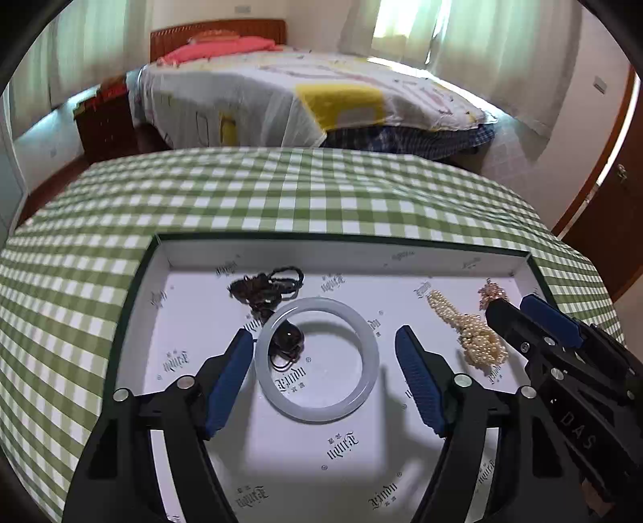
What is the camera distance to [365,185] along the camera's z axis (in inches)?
9.96

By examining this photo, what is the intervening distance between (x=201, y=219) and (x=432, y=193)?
11.74 inches

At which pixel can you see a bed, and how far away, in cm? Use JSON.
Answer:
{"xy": [301, 93], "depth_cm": 31.4}

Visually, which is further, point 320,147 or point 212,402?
point 320,147

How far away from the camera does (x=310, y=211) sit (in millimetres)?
219

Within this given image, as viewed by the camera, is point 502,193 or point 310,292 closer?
point 310,292

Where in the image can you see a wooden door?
(611,193)

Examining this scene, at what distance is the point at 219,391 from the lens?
0.240ft

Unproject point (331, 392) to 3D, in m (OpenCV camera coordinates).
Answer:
(0.004, 0.070, 0.129)

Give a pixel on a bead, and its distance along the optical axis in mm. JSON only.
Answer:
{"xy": [267, 288], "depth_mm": 156}

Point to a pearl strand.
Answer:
(468, 328)

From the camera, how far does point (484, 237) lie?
231mm

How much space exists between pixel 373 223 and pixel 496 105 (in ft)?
4.903

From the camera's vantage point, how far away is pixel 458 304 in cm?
17.8

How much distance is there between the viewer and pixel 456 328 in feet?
0.537

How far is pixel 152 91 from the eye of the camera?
836mm

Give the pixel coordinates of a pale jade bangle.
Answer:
[317,364]

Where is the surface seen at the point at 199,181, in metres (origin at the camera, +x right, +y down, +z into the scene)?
(-0.139, -0.097, 0.235)

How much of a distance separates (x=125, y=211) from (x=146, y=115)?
1715mm

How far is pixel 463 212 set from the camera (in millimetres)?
251

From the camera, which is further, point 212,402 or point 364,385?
point 364,385

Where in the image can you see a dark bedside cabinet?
[104, 121]

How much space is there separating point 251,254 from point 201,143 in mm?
674
